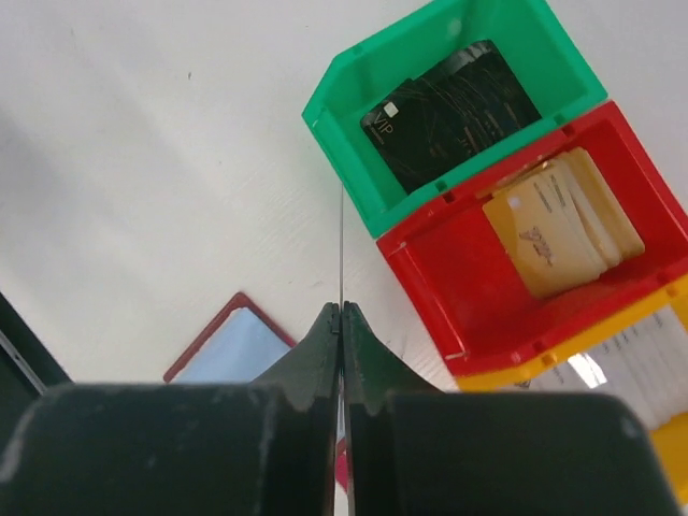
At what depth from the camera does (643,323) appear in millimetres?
313

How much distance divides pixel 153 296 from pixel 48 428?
377 mm

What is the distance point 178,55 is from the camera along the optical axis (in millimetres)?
388

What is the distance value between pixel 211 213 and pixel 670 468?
0.393 metres

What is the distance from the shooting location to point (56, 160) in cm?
39.4

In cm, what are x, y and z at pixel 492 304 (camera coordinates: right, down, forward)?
(12.2, 3.4, 34.5)

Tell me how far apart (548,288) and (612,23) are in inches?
9.10

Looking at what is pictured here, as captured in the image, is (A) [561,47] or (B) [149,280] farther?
(B) [149,280]

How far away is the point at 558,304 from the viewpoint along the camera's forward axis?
1.013 ft

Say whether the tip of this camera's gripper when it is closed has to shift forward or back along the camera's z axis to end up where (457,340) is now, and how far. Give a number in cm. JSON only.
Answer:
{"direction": "forward", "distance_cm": 15.8}

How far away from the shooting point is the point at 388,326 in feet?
1.168

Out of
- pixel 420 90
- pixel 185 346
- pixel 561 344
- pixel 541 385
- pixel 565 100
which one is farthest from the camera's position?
pixel 185 346

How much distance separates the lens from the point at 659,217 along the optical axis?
0.901ft

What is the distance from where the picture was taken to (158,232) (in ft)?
1.247

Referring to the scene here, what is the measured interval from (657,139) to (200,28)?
1.346 feet

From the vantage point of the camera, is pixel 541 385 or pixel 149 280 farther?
pixel 149 280

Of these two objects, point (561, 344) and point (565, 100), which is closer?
point (561, 344)

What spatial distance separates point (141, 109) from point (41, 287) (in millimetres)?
192

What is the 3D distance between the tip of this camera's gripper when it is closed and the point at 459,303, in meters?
0.219

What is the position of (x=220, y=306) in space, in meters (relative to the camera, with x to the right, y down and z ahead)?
(-0.110, 0.038, 0.371)

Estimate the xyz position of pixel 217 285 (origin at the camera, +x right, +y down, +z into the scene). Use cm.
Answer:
(-11.3, 1.9, 37.2)

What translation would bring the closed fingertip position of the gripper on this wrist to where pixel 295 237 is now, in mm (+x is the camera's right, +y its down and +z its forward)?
(-42, -41, 219)

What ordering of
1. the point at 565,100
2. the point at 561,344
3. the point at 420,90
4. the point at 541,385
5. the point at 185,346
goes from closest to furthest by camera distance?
the point at 561,344, the point at 565,100, the point at 541,385, the point at 420,90, the point at 185,346

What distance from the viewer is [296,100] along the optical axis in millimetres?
375

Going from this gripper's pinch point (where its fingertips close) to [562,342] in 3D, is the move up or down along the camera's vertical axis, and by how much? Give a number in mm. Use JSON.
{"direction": "down", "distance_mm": 33}

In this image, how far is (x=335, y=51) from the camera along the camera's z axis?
0.374 metres

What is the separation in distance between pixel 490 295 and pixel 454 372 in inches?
2.92
